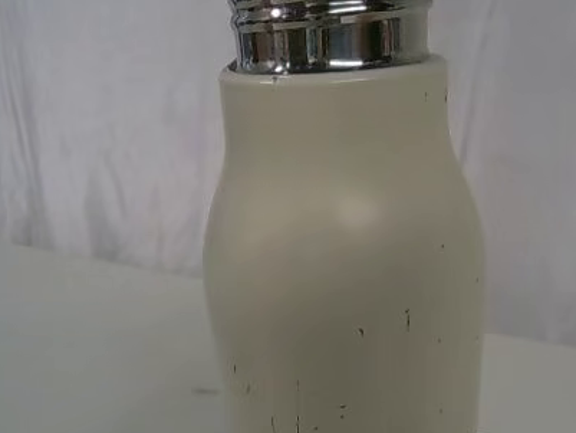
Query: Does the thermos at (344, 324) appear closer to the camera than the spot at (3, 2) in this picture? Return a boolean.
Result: true
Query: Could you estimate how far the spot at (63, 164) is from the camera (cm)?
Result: Somewhere near 70.4 cm.
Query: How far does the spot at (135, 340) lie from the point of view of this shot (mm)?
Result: 490 mm or so.
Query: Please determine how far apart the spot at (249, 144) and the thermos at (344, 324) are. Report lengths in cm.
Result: Roughly 4.2 cm in a straight line.
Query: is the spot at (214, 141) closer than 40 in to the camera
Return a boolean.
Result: true
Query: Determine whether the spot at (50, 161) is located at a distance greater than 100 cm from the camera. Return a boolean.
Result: false
